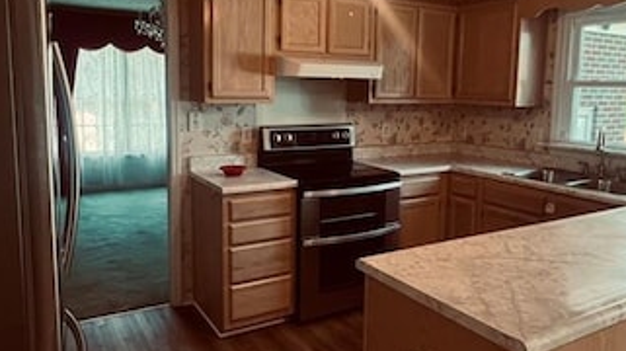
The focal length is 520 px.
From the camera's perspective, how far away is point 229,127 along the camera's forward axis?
3573 mm

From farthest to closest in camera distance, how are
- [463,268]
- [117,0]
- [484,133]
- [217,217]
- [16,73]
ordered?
[117,0] > [484,133] > [217,217] > [463,268] > [16,73]

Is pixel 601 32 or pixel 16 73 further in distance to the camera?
pixel 601 32

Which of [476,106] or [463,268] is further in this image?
[476,106]

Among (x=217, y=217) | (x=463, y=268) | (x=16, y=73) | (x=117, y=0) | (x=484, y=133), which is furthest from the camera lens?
(x=117, y=0)

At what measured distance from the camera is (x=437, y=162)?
4002mm

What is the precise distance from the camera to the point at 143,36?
6836mm

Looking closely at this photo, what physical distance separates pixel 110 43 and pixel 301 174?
4.50 m

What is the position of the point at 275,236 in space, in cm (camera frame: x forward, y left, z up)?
(318, 22, -36)

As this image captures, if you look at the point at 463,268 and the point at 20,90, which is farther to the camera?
the point at 463,268

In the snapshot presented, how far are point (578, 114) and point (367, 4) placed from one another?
1.67 metres

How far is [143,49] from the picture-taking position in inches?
279

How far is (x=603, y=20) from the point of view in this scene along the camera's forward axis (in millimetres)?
3396

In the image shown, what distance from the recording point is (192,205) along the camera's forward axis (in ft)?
11.4

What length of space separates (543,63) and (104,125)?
18.7 ft

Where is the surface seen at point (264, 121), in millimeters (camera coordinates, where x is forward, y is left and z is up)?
(3685, 336, 385)

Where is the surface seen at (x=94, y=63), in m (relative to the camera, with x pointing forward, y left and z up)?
(6.93, 2.86, 1.49)

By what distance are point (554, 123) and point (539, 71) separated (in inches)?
15.8

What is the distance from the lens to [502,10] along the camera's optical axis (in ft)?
12.1

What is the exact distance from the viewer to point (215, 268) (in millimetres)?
3177

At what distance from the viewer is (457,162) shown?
160 inches

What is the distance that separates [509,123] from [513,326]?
316cm

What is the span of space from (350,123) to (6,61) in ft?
9.79
